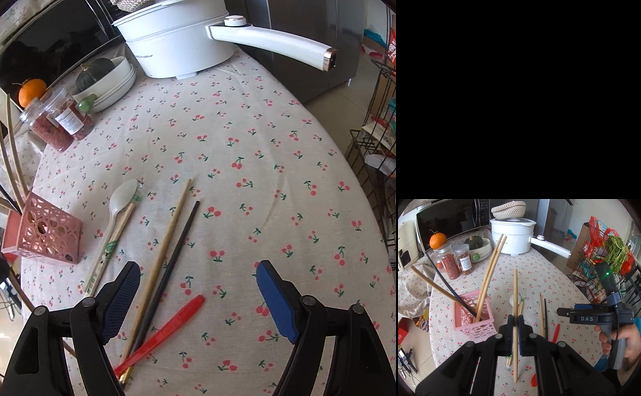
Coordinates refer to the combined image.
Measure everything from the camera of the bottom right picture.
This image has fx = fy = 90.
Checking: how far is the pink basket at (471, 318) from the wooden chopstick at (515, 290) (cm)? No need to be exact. roughly 17 cm
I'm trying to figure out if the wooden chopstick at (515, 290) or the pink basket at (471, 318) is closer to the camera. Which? the wooden chopstick
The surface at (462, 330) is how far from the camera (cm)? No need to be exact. roughly 14 cm
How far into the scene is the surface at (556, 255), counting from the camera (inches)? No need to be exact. roughly 42 in
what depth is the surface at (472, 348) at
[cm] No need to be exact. roughly 6 cm
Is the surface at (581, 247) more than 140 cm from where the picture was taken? no
